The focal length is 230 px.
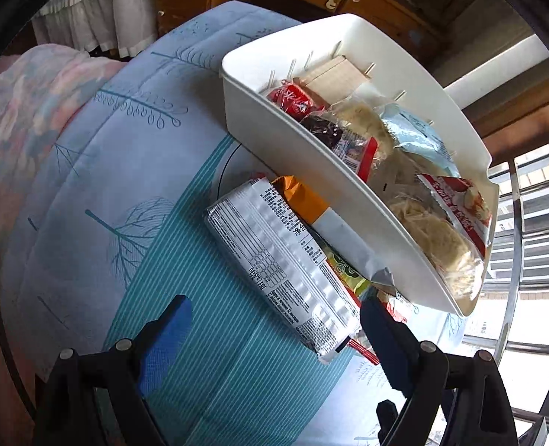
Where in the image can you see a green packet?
(346, 275)

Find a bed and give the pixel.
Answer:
(22, 107)

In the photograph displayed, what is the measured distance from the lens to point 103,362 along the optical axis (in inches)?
2.04

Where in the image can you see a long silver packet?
(275, 260)

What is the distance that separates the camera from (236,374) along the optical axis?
0.173 m

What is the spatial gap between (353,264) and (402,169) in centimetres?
13.5

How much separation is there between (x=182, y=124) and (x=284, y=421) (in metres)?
0.326

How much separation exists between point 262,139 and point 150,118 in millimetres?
133

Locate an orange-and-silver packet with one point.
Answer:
[312, 208]

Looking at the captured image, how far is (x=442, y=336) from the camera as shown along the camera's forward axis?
0.232 metres

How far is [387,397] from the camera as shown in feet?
0.652

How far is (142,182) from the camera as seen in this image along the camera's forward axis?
0.189m

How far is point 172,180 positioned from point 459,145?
0.378 m

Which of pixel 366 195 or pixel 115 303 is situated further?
pixel 115 303

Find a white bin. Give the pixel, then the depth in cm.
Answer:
(312,159), 14.7 cm

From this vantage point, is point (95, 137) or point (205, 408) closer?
point (205, 408)

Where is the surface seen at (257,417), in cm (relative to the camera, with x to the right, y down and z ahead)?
(-1.7, 19.2, 16.7)

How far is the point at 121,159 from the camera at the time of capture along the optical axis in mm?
188

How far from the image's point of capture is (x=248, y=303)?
0.621 ft

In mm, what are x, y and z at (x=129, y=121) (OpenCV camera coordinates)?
(-157, -113, 196)

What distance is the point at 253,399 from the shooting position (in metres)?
0.171

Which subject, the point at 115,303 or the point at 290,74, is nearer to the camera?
the point at 115,303

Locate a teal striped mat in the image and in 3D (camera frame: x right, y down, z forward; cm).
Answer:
(201, 356), at (-6.5, 11.7, 17.0)
